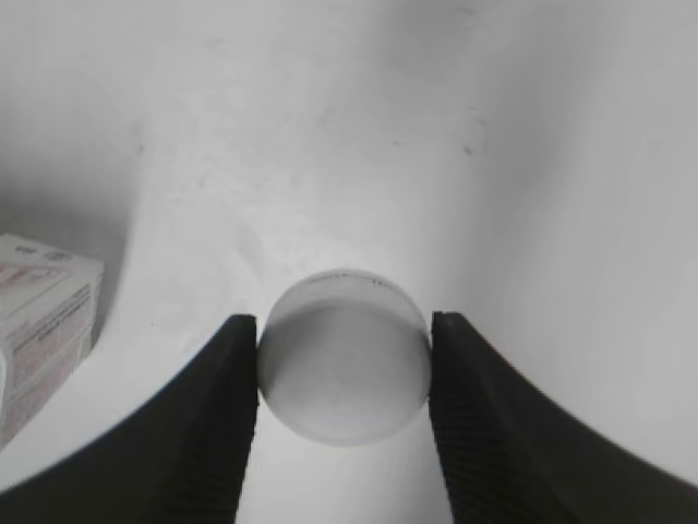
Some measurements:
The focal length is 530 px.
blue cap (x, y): Not in view.
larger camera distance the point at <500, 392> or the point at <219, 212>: point at <219, 212>
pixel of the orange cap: No orange cap in view.
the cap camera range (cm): 11.6
